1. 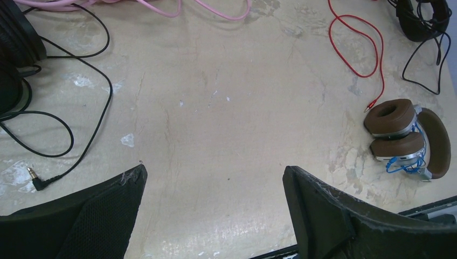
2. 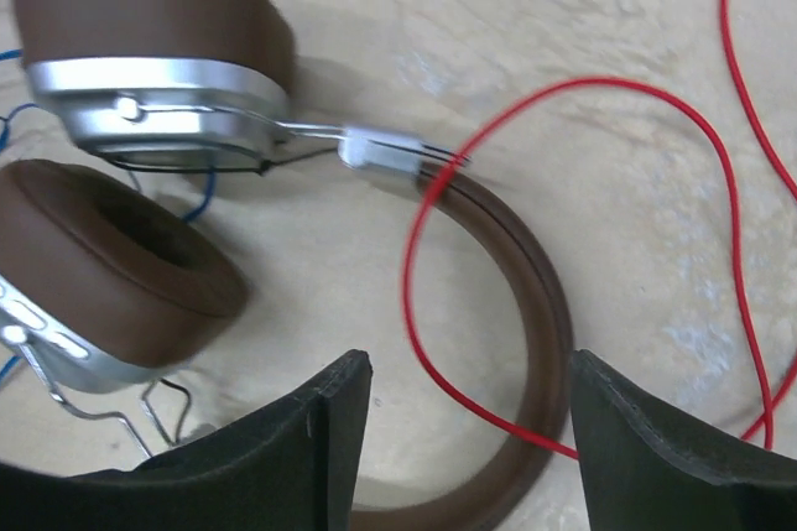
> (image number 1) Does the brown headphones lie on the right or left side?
right
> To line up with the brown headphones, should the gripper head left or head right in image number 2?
left
